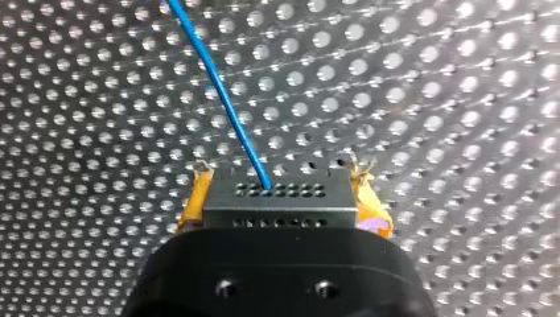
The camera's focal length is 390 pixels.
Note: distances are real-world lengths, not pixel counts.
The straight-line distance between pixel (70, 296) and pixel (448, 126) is fourteen inches.
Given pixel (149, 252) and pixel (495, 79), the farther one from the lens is pixel (149, 252).
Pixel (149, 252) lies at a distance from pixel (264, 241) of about eleven inches.
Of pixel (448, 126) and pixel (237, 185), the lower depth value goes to pixel (237, 185).
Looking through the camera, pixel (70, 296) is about fifteen inches away.
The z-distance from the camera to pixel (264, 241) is three inches.
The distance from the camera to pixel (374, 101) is ten inches.
